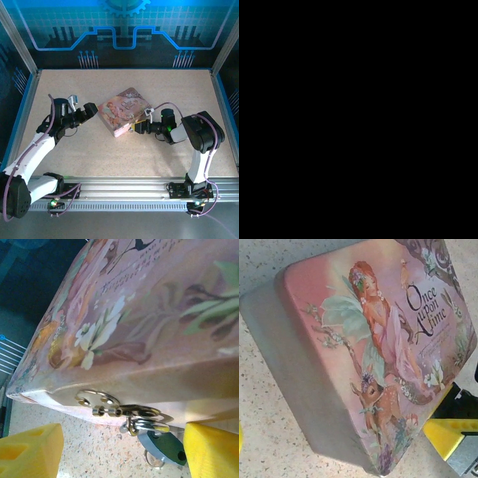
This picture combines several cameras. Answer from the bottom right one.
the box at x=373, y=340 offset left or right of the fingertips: Left: 3mm.
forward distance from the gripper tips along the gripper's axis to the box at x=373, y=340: 132mm.
